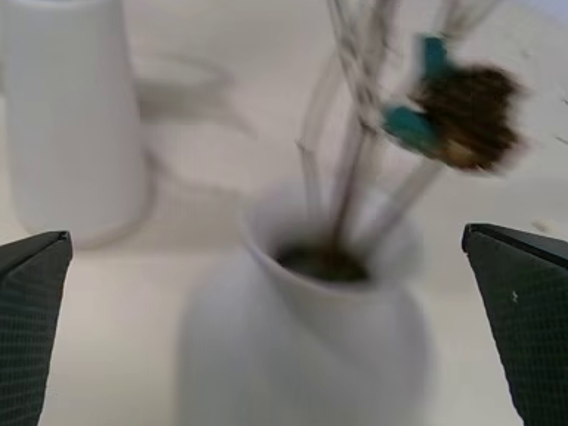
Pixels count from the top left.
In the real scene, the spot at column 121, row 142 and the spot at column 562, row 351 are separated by 25.9 centimeters, point to point.
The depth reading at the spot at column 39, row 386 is 8.4 centimeters.
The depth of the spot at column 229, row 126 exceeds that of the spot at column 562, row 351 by 36.0 centimeters.
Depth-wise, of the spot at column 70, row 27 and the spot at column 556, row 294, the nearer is the spot at column 556, row 294.
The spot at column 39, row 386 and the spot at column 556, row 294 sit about 7.4 centimeters from each other.
